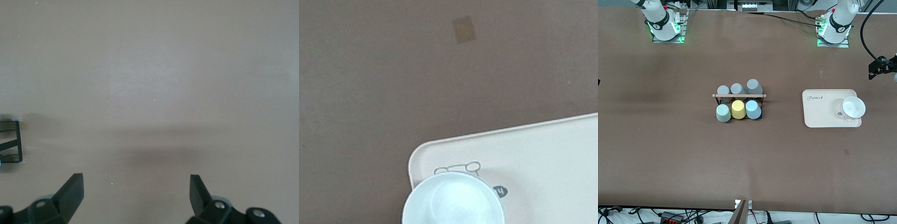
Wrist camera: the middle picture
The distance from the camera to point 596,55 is 21.4 in.
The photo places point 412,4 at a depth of 22.9 in.
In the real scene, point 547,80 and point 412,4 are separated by 7.5 in, point to point.
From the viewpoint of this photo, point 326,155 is 23.6 in away.
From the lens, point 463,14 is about 22.5 in away.
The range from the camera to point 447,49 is 22.6 in.
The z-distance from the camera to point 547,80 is 21.8 in.
